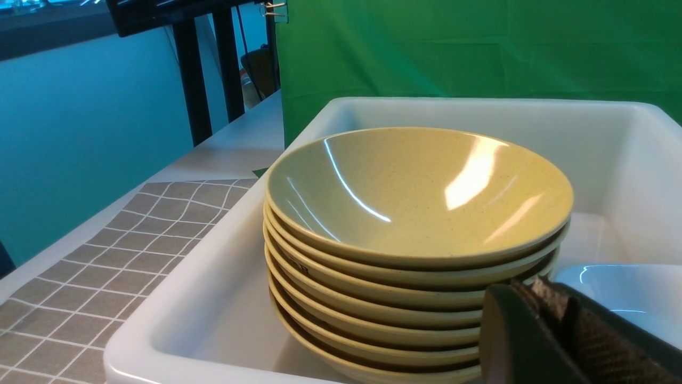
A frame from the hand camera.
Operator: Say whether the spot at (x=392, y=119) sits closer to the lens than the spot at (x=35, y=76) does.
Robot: yep
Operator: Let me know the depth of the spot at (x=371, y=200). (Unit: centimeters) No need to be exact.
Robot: 45
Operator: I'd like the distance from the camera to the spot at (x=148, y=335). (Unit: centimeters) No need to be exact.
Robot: 27
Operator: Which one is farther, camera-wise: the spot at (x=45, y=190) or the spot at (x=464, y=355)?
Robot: spot at (x=45, y=190)
